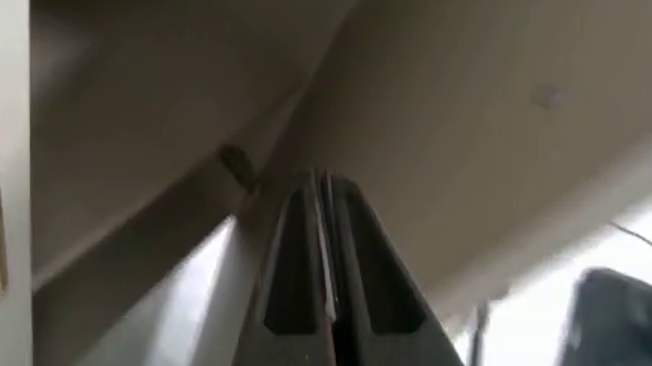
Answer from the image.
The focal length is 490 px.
(1) Which of these two is further from the camera: pixel <285, 41>, pixel <92, 32>?
Solution: It's pixel <285, 41>.
(2) Tell me how far into the scene pixel <143, 194> sits, measured from the camera.
Solution: It's 14.3 in away.
(3) distance camera pixel <53, 42>
Solution: 16.3 in or so.
(4) Determine whether pixel <78, 128> is positioned at a distance of less than 30 in from the camera. Reply YES or NO.
Solution: YES
(5) Give me the depth of pixel <39, 116>.
Solution: Estimated at 14.3 in.
(6) depth from camera for pixel <141, 146>
Solution: 15.3 in from the camera.
